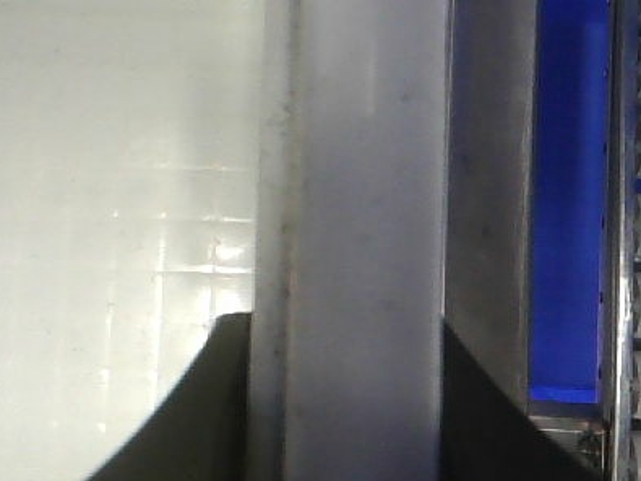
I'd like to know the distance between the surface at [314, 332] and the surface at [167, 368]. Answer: ~8.7 in
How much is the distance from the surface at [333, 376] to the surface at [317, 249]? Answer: ~0.6 in
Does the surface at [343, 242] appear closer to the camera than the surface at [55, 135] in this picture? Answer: yep
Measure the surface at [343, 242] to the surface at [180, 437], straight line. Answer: ~1.1 in
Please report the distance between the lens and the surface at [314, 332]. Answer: ~3.5 in
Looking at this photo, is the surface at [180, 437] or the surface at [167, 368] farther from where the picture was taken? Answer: the surface at [167, 368]
